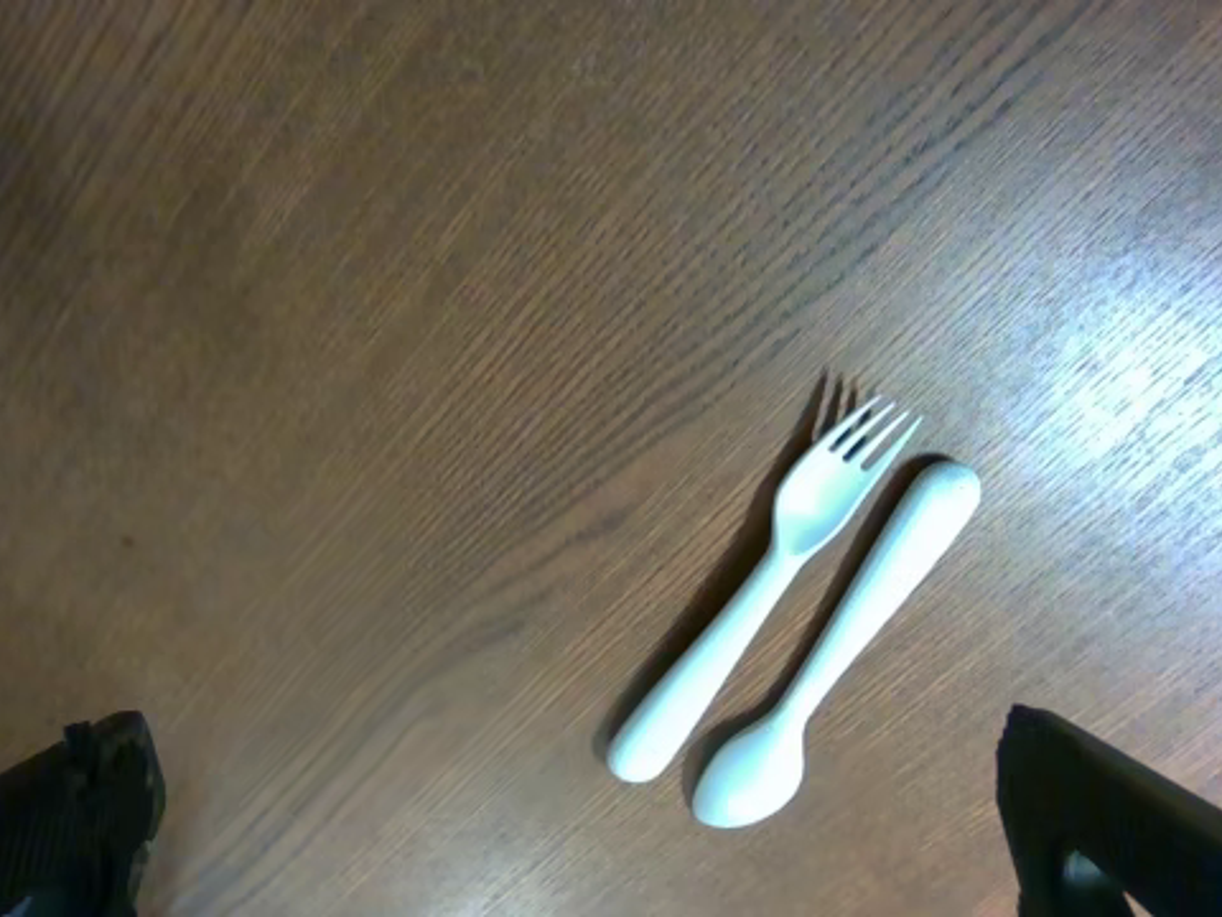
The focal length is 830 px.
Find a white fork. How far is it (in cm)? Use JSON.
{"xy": [823, 492], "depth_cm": 25.4}
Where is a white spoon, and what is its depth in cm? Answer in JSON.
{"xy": [754, 767], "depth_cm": 28.9}
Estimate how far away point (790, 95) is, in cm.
22.1
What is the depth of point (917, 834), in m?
0.310
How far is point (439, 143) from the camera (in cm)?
22.6
